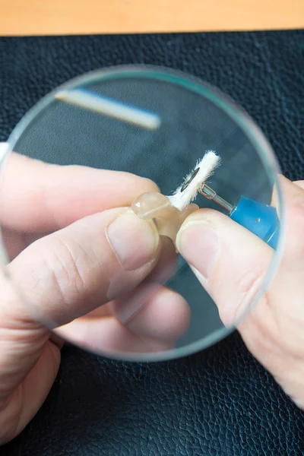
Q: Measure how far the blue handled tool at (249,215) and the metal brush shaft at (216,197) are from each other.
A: 0.011 meters
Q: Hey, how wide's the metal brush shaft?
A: 0.002 meters
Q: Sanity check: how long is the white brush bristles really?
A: 0.019 meters
